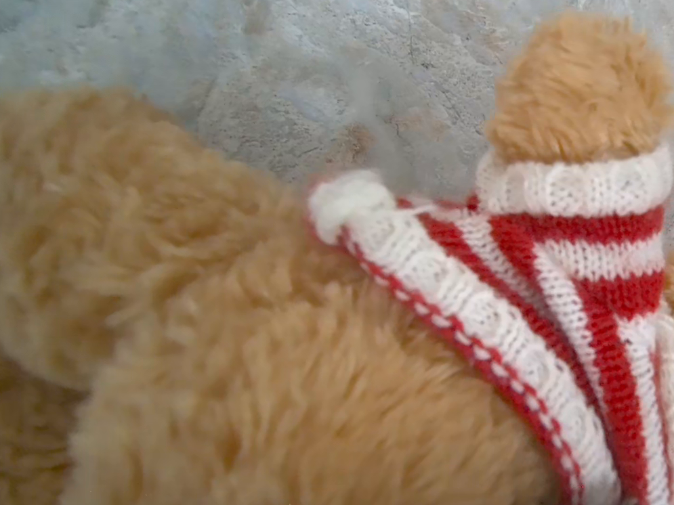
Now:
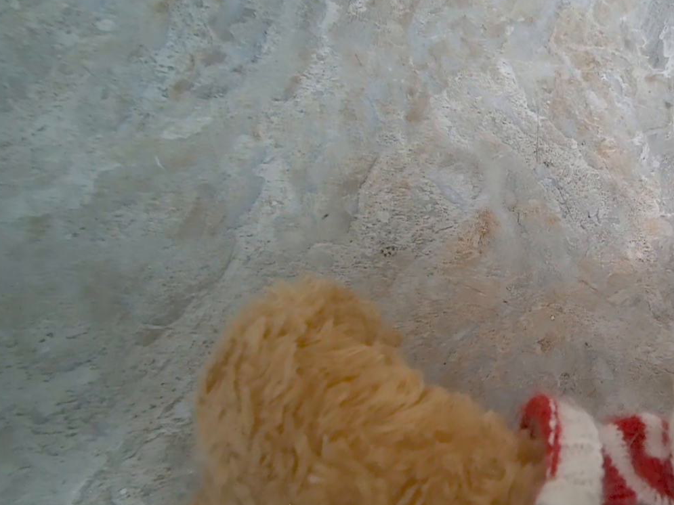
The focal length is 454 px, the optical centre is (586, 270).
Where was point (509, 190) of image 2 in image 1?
[382, 100]
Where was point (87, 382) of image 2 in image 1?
out of view
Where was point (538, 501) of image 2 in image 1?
moved
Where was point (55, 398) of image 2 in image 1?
out of view
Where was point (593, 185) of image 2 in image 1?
[487, 83]
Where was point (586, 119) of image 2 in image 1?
[470, 10]
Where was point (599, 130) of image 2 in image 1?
[487, 21]
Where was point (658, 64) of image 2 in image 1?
out of view
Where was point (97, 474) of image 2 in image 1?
out of view
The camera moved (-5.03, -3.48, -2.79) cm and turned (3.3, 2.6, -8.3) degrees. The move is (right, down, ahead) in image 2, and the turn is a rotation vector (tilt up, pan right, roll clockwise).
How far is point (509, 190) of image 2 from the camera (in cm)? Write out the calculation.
Match in image 1: (382, 100)
Lens distortion: small, but non-square pixels can throw off triangulation
Depth ≈ 23.0 cm
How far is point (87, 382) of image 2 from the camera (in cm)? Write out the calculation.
Match in image 1: out of view, so can't triangulate
Depth ≈ 16.1 cm
